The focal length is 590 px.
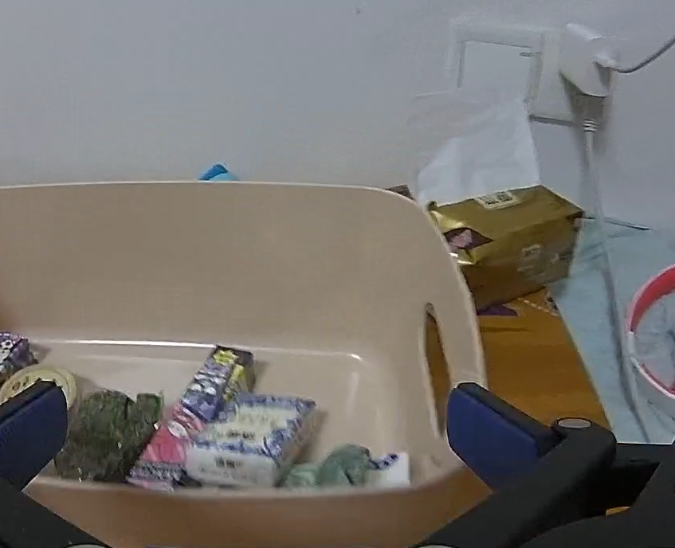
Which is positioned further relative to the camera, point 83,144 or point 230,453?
point 83,144

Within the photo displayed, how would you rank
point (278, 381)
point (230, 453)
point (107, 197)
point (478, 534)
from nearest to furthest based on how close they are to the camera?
point (478, 534)
point (230, 453)
point (107, 197)
point (278, 381)

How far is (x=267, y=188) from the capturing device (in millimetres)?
327

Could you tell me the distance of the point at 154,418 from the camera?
0.980 feet

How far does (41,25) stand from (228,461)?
45.7cm

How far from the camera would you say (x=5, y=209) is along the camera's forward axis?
31.8cm

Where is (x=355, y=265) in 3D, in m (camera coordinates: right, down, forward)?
(0.010, -0.005, 0.349)

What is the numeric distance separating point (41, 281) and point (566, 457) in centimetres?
34.7

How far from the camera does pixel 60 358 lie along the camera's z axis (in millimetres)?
358

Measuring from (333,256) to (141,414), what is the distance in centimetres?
14.2

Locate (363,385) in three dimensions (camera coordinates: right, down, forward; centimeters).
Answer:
(1.6, 6.7, 35.5)

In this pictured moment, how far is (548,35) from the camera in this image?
0.493 m

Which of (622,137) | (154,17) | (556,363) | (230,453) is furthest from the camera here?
(622,137)

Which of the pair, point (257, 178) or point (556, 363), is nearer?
point (556, 363)

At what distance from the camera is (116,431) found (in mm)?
283

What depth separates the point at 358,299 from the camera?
14.06 inches

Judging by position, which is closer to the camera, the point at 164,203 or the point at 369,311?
the point at 164,203

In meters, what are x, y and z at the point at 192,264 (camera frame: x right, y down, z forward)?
(-0.087, -0.005, 0.348)

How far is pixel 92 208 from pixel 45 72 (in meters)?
0.283

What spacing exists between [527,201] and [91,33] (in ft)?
1.361

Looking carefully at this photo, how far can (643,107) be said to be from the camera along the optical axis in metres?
0.536

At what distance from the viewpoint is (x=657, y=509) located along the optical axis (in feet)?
0.213

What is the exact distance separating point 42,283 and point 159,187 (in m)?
0.108
